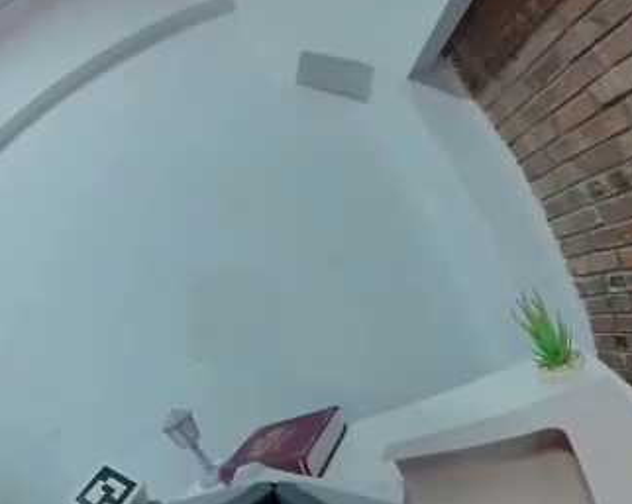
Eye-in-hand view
[request] How much depth separates point [350, 459] from point [197, 65]?
[reply] 0.551 meters.
[request] If I'm looking through this camera, how far away is point [277, 452]?
[reply] 0.407 meters.
[request] What's the range from the camera to point [403, 365]?
[reply] 0.781 meters.
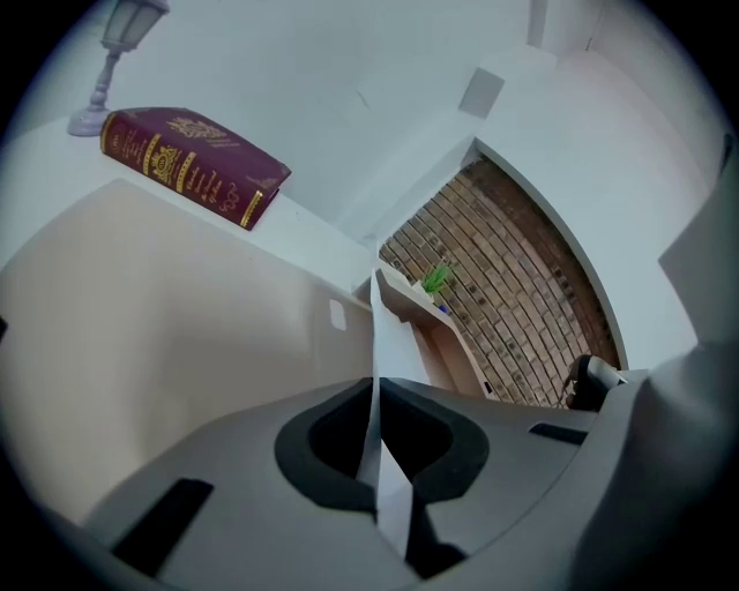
[request] How much depth separates point [358, 374] from point [385, 206]?
[reply] 0.586 meters.
[request] If I'm looking through this camera, how far away is point [249, 260]?
[reply] 0.135 meters.
[request] What's the range from the camera to point [255, 148]?
[reply] 0.183 meters.
